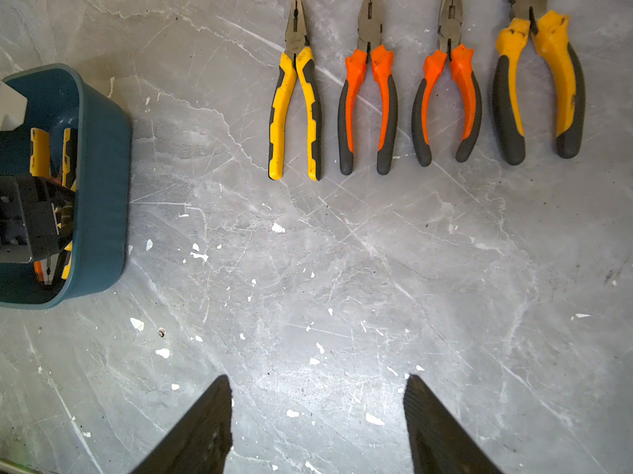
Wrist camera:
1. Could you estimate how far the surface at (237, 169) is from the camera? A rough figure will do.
About 29 centimeters
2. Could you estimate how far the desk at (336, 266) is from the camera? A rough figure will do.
About 26 centimeters
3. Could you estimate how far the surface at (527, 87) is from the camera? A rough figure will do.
About 23 centimeters
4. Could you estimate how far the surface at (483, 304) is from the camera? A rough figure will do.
About 23 centimeters
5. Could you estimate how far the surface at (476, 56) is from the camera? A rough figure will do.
About 24 centimeters
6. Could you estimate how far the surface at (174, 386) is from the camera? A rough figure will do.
About 30 centimeters
